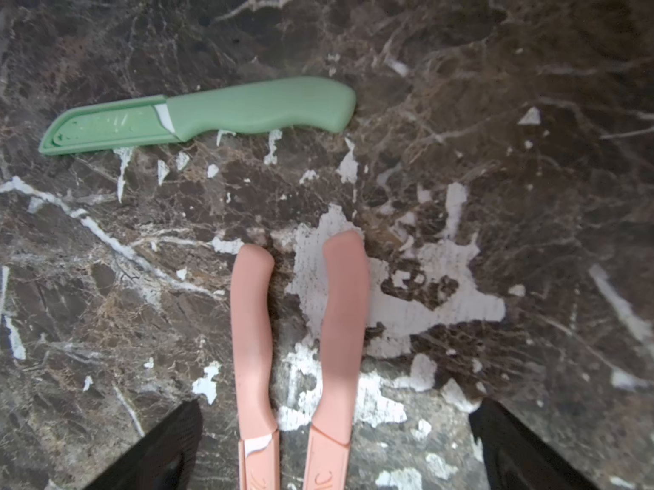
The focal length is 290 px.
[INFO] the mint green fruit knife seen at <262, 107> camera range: 0.122 m
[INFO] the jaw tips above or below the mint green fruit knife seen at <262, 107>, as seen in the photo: below
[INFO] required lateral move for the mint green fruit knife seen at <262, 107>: left
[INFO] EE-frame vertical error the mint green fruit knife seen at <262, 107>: 0.086 m up
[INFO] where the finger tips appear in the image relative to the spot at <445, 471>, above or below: above
